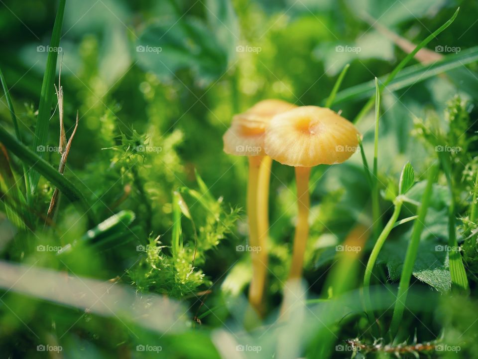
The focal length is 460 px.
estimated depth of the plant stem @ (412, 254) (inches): 2.1
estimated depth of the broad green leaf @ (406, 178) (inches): 2.2
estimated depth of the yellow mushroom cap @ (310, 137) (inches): 2.3
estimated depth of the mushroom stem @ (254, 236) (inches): 2.8
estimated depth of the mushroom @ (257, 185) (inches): 2.7
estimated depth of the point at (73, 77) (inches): 3.8
